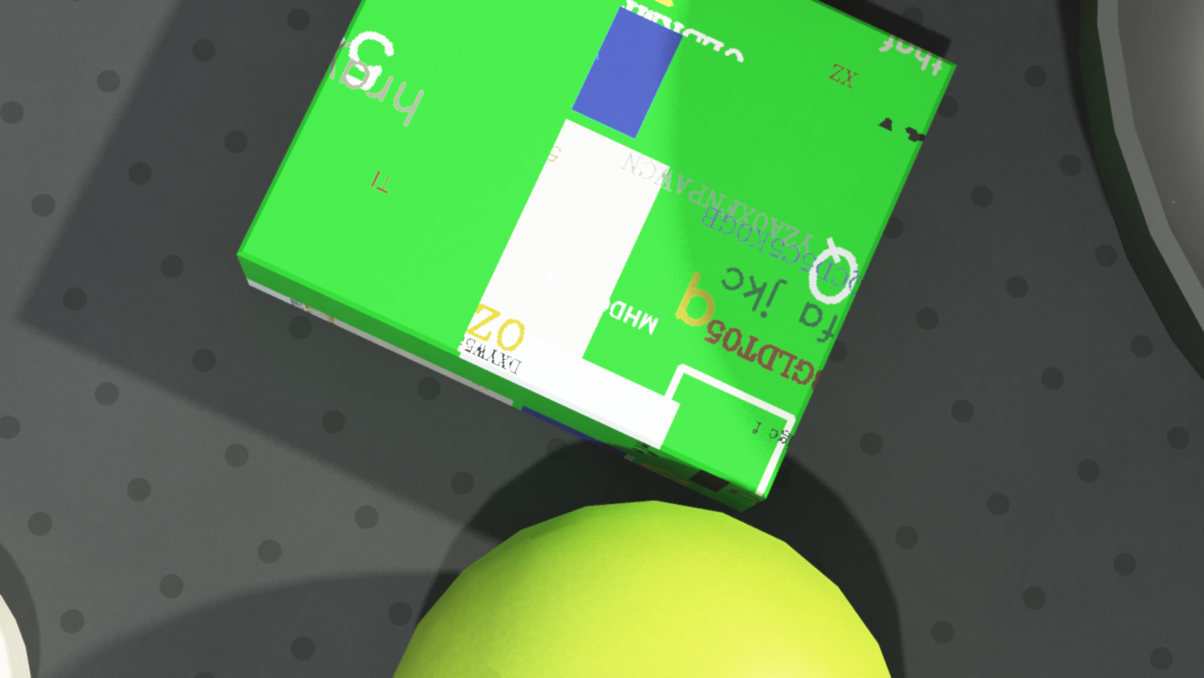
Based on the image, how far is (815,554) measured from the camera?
1.281 ft

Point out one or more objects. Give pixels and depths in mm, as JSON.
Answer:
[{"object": "box", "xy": [605, 209], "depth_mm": 367}]

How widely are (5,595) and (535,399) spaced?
0.308ft

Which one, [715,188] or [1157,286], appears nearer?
[1157,286]

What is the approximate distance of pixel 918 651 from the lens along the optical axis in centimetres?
38.9

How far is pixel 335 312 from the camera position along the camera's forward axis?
1.231 feet

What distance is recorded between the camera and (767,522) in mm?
391

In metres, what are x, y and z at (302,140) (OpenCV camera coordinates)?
(-0.048, -0.031, 0.364)

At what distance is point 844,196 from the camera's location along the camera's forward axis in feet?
1.21

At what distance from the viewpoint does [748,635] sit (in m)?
0.32

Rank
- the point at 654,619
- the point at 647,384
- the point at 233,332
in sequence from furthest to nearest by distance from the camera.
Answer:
the point at 233,332 > the point at 647,384 > the point at 654,619

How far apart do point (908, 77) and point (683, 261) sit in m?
0.05

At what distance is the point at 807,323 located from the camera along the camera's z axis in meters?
0.37

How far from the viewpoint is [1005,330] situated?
0.40 metres

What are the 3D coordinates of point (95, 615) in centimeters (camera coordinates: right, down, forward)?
(-8.4, 4.6, 37.9)

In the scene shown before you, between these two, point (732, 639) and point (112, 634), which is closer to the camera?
point (732, 639)

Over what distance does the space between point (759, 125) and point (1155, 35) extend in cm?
7.2
